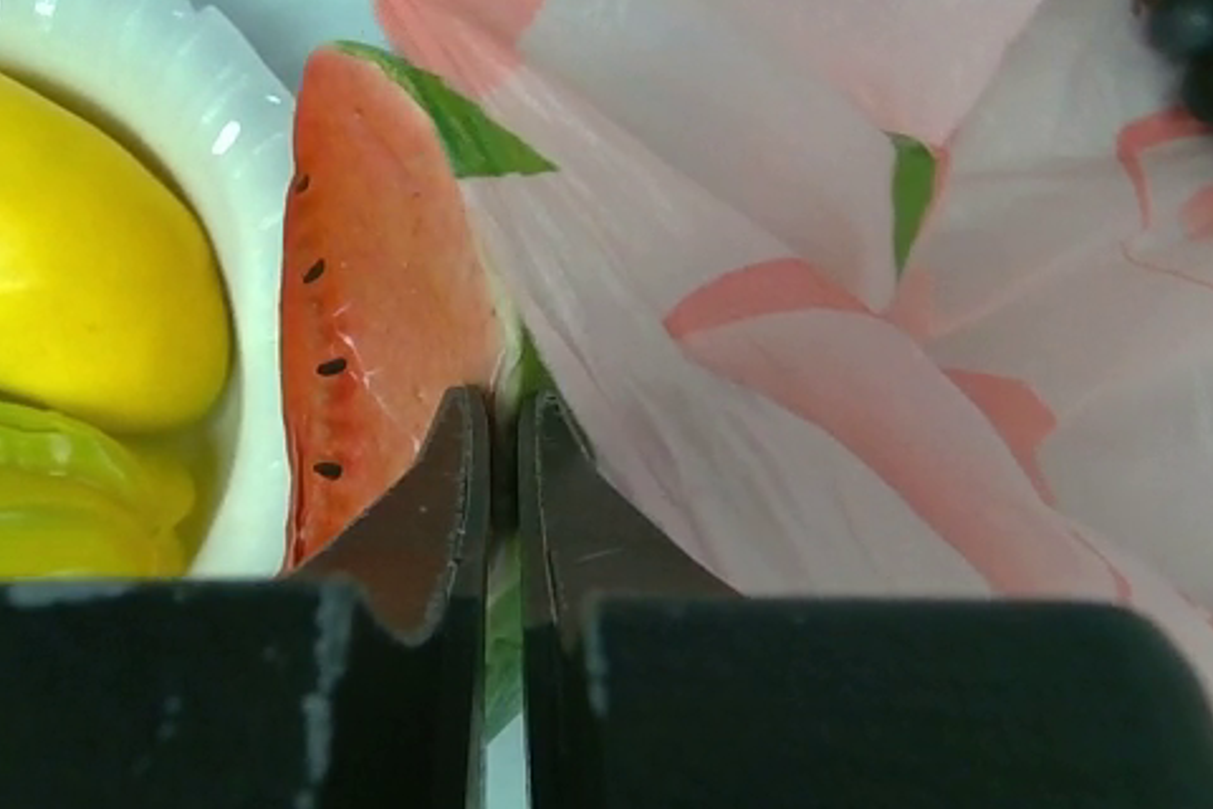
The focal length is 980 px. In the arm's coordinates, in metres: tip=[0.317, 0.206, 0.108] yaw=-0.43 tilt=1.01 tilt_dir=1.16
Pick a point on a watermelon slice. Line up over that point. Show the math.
Watermelon slice: pixel (367, 319)
Spot straight below the gripper: (490, 393)
Offset right in the image ≈ -0.020 m
Offset up in the image ≈ 0.013 m
Image right, in the arm's axes = (cos(yaw), sin(yaw)) = (cos(-0.43), sin(-0.43)) = (0.909, -0.417)
Image up, in the arm's axes = (-sin(yaw), cos(yaw)) = (0.417, 0.909)
Move = offset right · image right + offset up · image up = -0.020 · (0.909, -0.417) + 0.013 · (0.417, 0.909) = (-0.013, 0.020) m
New position = tip + move = (0.317, 0.206) + (-0.013, 0.020) = (0.304, 0.226) m
Distance to move = √((-0.013)² + 0.020²) = 0.024 m
Lined up already (within 0.02 m)? 0.024 ≥ 0.02, so no
